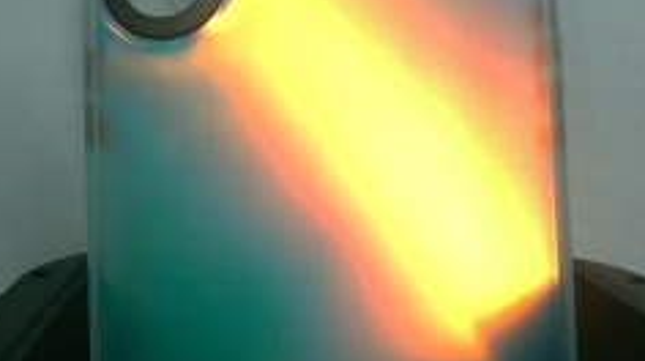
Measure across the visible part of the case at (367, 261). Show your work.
True size ~ 6.8 cm
Opposite edges: (91, 267), (569, 258)
Size in pixels = sqrt((569 - 91)**2 + (267 - 258)**2) = 478 px
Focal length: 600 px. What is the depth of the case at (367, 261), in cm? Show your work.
Depth = focal length * true size / size in pixels = 600 * 6.8 / 478 = 8.5 cm
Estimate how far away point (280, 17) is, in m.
0.085
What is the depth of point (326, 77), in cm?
8.5
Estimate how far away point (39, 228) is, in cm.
10.9
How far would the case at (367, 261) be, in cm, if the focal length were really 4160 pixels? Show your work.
Depth = focal length * true size / size in pixels = 4160 * 6.8 / 478 = 59.2 cm
